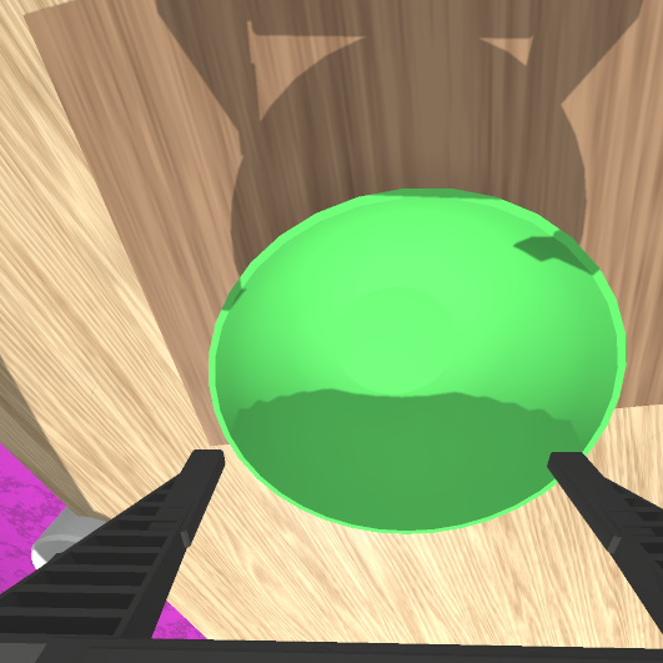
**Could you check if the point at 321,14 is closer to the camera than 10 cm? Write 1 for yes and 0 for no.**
0

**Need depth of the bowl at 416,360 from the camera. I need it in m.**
Approximately 0.211 m.

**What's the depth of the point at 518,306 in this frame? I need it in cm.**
Depth: 17.4 cm.

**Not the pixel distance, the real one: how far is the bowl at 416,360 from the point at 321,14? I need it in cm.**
Best guess: 17.4 cm.

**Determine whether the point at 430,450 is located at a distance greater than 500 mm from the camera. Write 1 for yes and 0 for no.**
0

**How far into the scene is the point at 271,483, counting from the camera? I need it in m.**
Estimated at 0.183 m.

